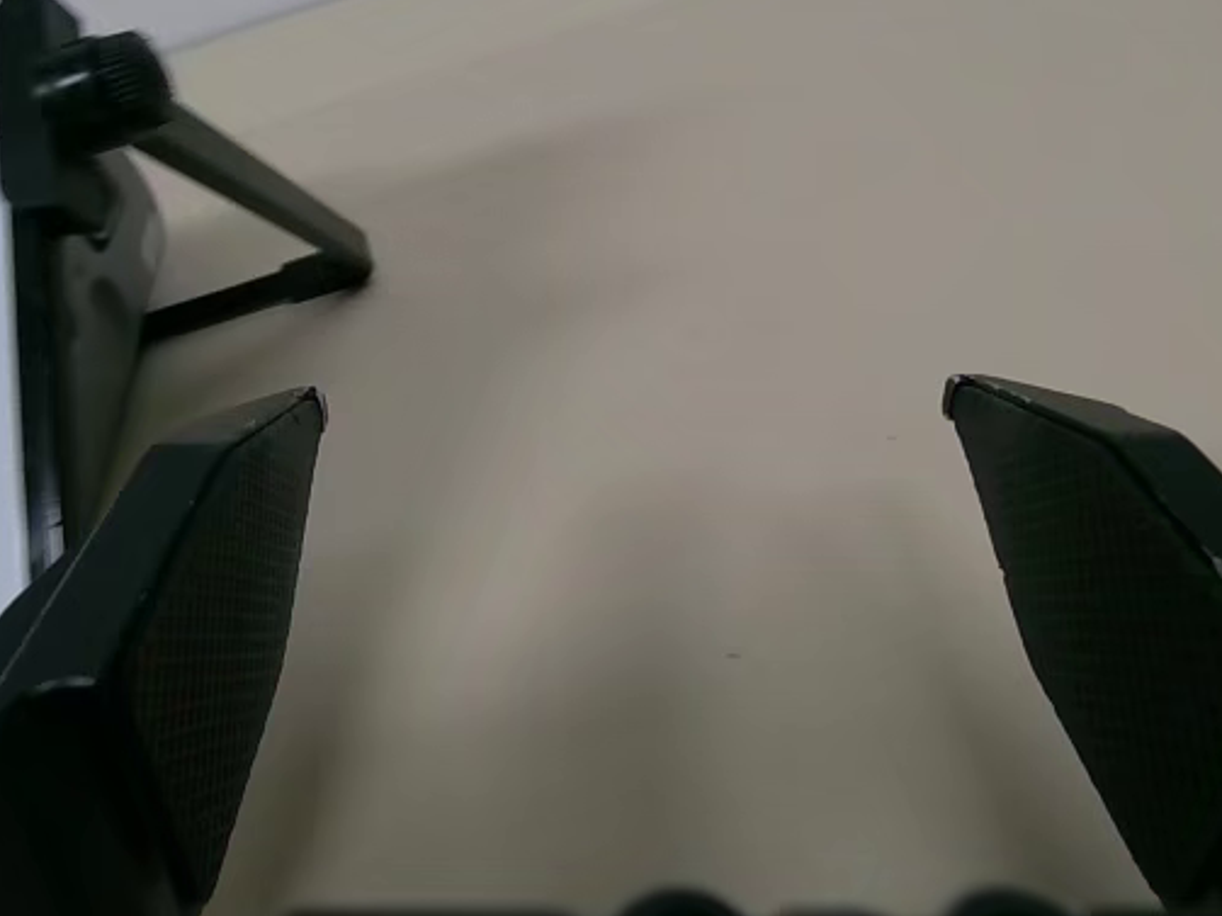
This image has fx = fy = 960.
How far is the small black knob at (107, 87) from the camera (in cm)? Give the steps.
Actual span ≈ 1.5 cm
Opposite edges: (47, 118), (158, 63)
Span in pixels = √((158 - 47)² + (118 - 63)²) = 124 px
Depth = focal length × actual span / span in pixels = 960 × 1.5 / 124 = 11.6 cm
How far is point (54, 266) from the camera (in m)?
0.12
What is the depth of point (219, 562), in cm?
7.3
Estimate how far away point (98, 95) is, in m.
0.12
